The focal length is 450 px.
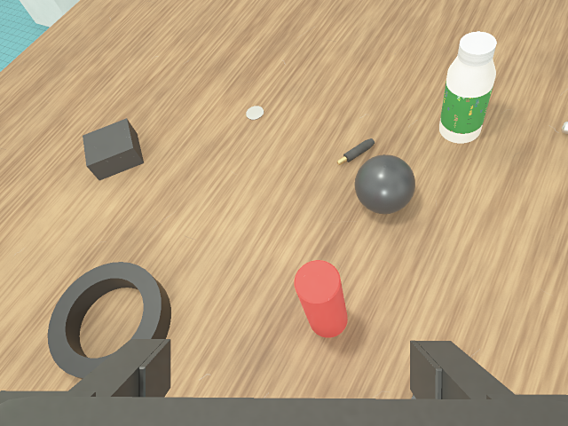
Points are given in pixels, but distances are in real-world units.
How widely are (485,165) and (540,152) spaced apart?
55 millimetres

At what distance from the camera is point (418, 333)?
0.383 meters

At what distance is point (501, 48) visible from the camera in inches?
21.20

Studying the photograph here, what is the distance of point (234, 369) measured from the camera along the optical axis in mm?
395

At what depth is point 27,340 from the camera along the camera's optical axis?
0.447 meters

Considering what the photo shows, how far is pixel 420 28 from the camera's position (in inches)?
22.92

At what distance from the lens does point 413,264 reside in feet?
1.365

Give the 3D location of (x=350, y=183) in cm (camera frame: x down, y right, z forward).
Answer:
(-3.1, 6.9, 47.6)

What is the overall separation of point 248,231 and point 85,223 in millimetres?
193

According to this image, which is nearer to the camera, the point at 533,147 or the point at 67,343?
the point at 67,343

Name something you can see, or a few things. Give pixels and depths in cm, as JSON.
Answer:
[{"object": "plug", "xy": [356, 151], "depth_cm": 48.4}, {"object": "ball", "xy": [384, 184], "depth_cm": 40.6}, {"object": "block", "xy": [112, 149], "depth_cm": 52.6}, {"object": "bottle", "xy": [469, 88], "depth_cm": 41.5}, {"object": "cylinder", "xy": [321, 297], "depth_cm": 32.5}, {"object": "coin", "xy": [255, 113], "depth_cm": 55.3}]

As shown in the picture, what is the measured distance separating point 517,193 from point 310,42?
0.331 metres

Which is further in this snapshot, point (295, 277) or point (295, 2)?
point (295, 2)

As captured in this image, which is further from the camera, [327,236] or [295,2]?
[295,2]

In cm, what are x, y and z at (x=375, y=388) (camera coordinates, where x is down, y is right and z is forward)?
(14.2, 7.4, 36.7)

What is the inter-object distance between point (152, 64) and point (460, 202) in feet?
1.503

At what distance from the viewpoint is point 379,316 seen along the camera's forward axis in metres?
0.397

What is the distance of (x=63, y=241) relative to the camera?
1.653 ft
